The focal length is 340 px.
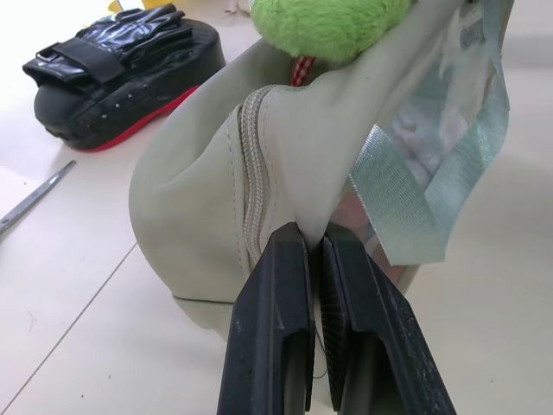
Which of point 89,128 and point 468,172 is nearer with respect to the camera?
point 468,172

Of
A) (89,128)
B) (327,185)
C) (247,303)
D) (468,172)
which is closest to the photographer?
(247,303)

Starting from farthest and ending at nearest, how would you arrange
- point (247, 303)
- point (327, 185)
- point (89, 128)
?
point (89, 128) > point (327, 185) > point (247, 303)

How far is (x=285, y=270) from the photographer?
0.07 meters

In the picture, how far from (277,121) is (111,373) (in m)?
0.20

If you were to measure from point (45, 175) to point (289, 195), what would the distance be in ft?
1.24

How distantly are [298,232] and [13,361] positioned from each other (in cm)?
25.9

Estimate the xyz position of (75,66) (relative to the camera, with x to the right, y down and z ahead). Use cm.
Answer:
(-21.2, -15.2, 35.3)

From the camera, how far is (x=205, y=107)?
0.13 metres

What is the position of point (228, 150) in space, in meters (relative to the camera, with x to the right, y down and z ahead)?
(-0.015, -0.019, 0.108)

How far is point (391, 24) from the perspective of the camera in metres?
0.11

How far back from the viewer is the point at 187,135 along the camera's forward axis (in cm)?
12.4

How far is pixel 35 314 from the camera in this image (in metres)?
0.26

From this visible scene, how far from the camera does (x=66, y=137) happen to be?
36.2cm

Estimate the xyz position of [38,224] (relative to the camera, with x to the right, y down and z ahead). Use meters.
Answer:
(-0.228, 0.014, 0.321)

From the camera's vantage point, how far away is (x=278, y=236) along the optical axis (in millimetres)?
87

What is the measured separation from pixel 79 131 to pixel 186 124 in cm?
29.2

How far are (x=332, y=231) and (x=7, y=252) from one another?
1.112 feet

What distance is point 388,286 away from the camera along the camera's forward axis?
0.07 meters

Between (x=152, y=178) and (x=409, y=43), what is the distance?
0.329ft

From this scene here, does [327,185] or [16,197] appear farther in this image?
[16,197]

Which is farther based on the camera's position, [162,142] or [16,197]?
[16,197]

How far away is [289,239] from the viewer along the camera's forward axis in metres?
0.08
